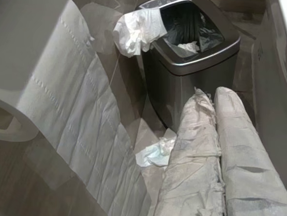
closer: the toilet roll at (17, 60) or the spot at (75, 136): The toilet roll at (17, 60)
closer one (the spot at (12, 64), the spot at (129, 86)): The spot at (12, 64)
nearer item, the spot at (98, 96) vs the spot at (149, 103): The spot at (98, 96)
